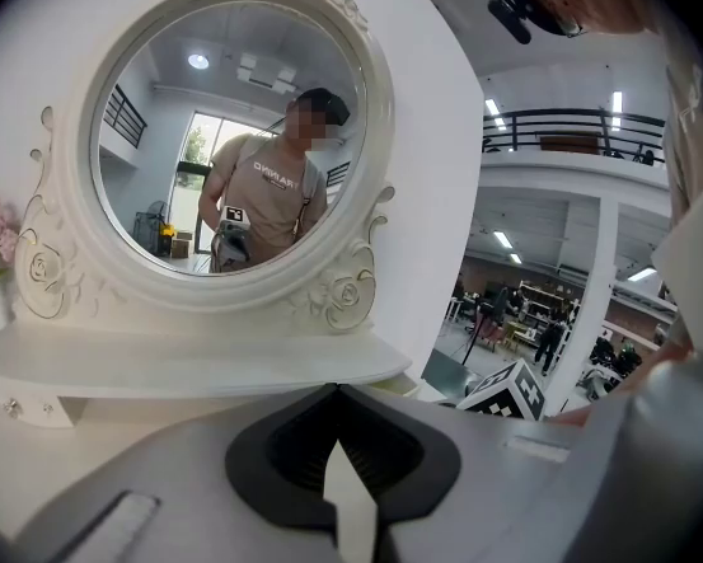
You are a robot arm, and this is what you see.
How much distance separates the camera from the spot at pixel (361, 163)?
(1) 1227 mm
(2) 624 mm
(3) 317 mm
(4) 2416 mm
3
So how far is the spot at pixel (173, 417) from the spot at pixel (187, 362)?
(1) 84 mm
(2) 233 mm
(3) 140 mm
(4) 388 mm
1
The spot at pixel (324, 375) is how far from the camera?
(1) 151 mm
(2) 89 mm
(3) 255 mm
3
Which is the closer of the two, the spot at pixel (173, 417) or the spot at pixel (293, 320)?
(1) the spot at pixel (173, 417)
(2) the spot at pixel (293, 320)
1
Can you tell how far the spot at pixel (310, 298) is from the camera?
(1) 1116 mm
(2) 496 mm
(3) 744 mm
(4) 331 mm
4
